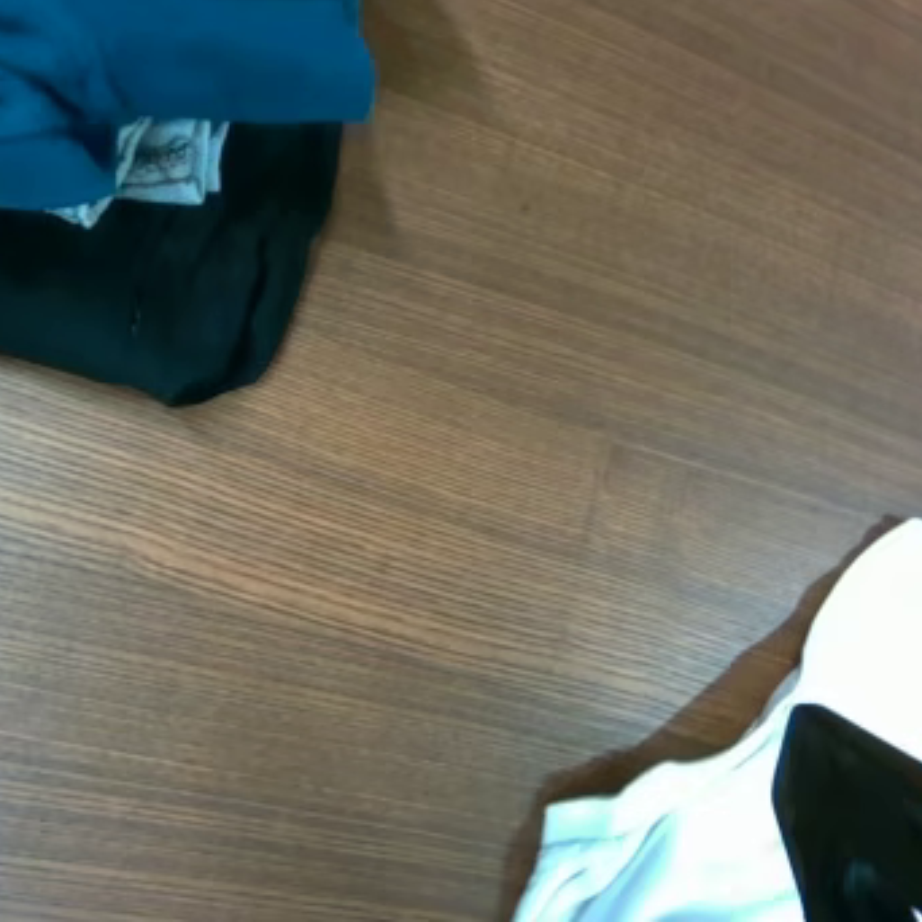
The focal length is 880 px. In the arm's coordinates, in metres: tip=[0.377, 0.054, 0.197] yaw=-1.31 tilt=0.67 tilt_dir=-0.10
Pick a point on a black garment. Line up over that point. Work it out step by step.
Black garment: pixel (144, 303)
Where the gripper would land: (211, 634)
Error right in the picture: about -0.027 m
Error up in the picture: about 0.103 m
Picture right, in the arm's axes = (cos(yaw), sin(yaw)) = (cos(-1.31), sin(-1.31)) = (0.258, -0.966)
Picture up, in the arm's axes = (-sin(yaw), cos(yaw)) = (0.966, 0.258)
Move = error right * picture right + error up * picture up = -0.027 * (0.258, -0.966) + 0.103 * (0.966, 0.258) = (0.093, 0.053) m
New position = tip + move = (0.377, 0.054) + (0.093, 0.053) = (0.470, 0.107) m
Distance to move = sqrt(0.093^2 + 0.053^2) = 0.107 m
Lined up already (within 0.02 m)? 0.107 >= 0.02, so no
